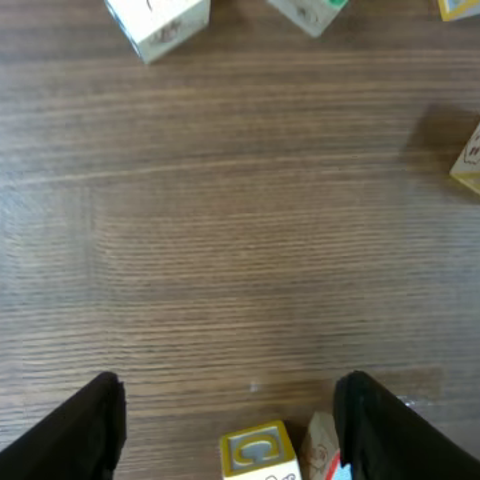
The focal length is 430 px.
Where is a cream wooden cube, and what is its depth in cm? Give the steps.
Pixel: (258, 454)
Opposite edges: (220, 450), (294, 450)
Apparent span = 294 - 220 = 74 px
Actual span ~ 3.2 cm
Distance = focal length * actual span / apparent span = 430 * 3.2 / 74 = 18.6 cm
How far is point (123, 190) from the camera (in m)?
0.179
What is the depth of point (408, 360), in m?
0.198
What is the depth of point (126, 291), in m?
0.184
